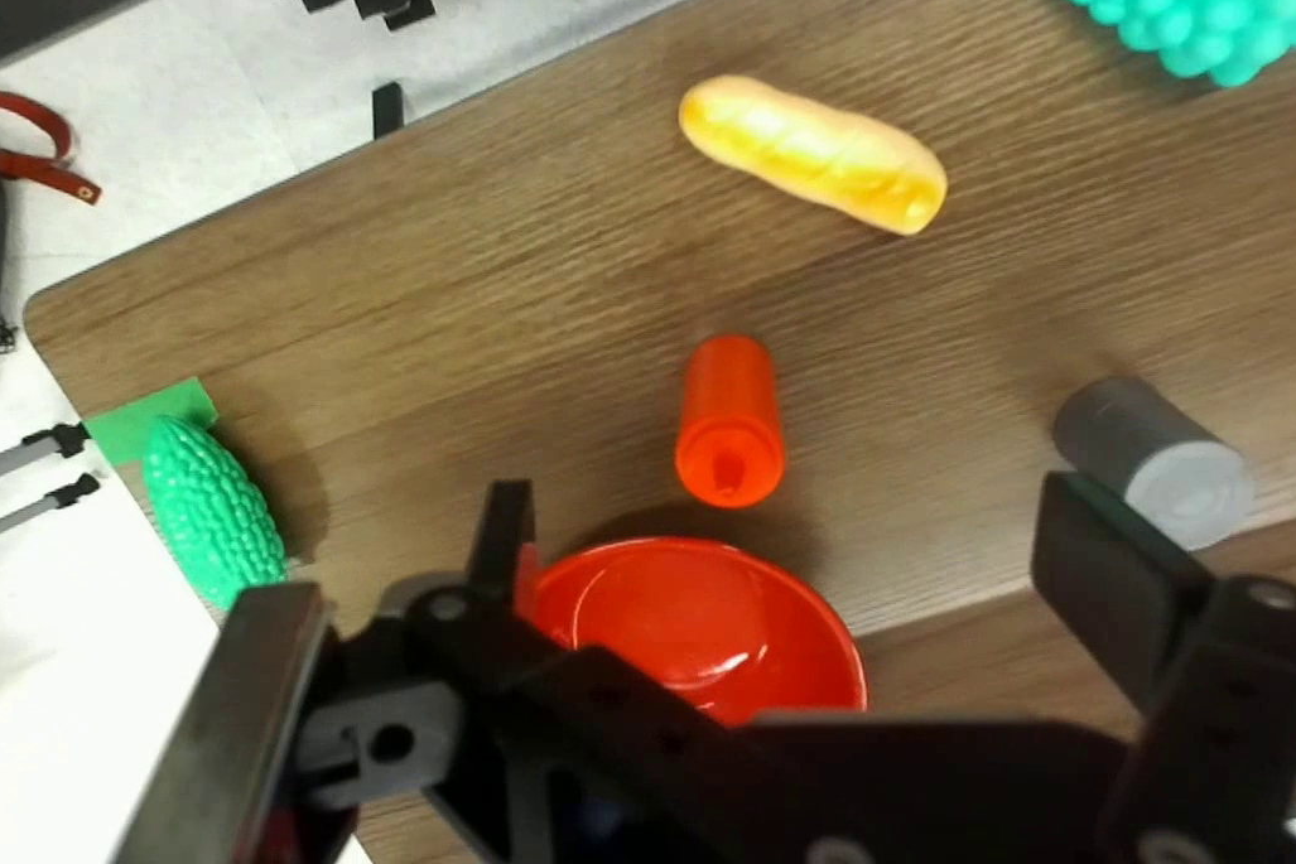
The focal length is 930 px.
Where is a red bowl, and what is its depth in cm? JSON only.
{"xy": [716, 622], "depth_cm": 42.6}
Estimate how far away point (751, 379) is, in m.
0.330
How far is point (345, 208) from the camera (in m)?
0.369
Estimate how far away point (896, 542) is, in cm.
40.5
